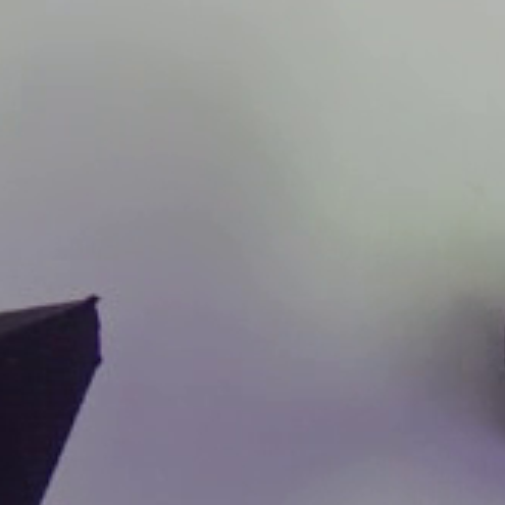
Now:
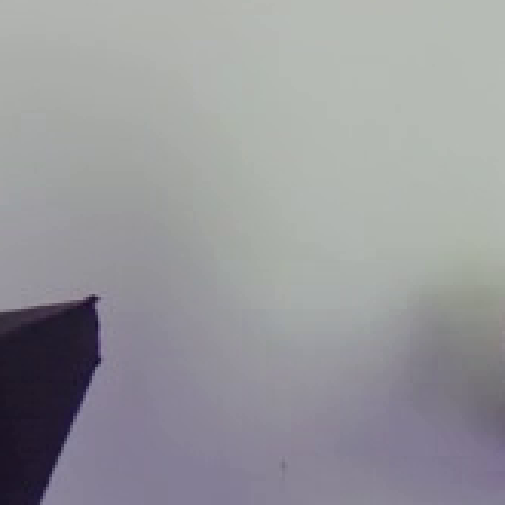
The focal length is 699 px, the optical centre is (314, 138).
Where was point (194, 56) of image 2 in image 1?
out of view
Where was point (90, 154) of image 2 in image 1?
[368, 174]
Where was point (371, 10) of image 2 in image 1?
out of view
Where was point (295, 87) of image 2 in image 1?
out of view
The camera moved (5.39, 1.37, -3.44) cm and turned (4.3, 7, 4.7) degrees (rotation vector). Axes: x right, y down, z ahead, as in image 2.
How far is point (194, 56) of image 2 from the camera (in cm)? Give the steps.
Match in image 1: out of view, so can't triangulate
Depth by eye: about 17.8 cm
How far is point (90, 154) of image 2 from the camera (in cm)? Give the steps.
Match in image 1: (368, 174)
Lens distortion: too large to triangulate
Depth by eye: about 17.8 cm
